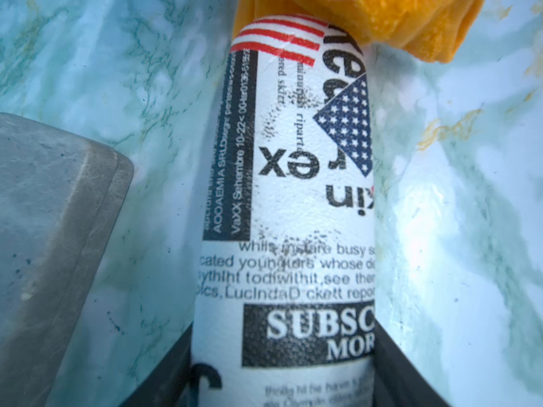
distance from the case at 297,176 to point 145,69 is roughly 0.15 m
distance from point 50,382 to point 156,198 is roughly 0.10 m
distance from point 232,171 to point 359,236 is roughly 0.05 m
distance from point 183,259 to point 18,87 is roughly 0.17 m
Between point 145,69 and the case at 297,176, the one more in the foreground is the case at 297,176.
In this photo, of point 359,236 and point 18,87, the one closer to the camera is point 359,236.
